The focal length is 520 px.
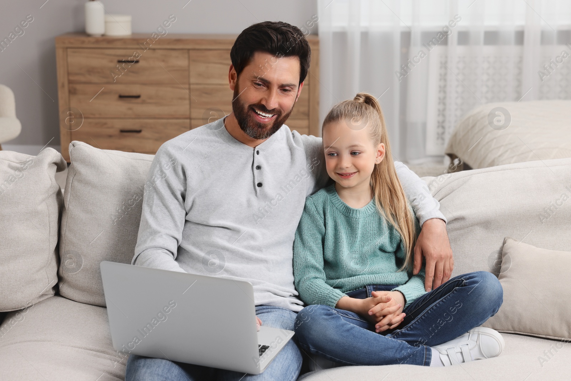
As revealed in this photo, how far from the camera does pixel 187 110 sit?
361cm

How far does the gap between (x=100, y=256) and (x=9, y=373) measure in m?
0.37

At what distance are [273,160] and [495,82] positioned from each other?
3.05 m

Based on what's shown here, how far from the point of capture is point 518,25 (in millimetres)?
3818

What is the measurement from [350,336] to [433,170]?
2.88 metres

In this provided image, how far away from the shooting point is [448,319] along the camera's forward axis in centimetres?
118

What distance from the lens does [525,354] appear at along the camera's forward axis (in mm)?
1162

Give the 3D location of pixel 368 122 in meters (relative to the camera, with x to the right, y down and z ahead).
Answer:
(0.22, -0.18, 1.38)

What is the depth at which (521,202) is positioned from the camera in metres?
1.39

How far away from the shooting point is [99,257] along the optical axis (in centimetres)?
136

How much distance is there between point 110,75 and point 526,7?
2.97 m

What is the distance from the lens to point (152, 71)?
3.53m

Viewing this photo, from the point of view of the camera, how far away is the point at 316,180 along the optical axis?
4.79ft

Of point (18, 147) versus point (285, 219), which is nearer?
point (285, 219)

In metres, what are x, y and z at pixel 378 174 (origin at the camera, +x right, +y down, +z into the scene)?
(0.25, -0.04, 1.43)

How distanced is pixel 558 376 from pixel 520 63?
3.30m

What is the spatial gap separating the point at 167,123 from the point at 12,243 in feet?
7.93

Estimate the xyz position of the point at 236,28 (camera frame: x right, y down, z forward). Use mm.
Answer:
(-366, -1205, 3887)

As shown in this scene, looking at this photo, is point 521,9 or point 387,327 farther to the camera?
point 521,9

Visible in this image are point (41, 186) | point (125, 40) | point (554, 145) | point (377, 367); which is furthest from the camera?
point (125, 40)

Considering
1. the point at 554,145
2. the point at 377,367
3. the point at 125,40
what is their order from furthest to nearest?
the point at 125,40 > the point at 554,145 > the point at 377,367

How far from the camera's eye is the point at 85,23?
12.5 feet

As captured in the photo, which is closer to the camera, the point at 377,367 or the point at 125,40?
the point at 377,367
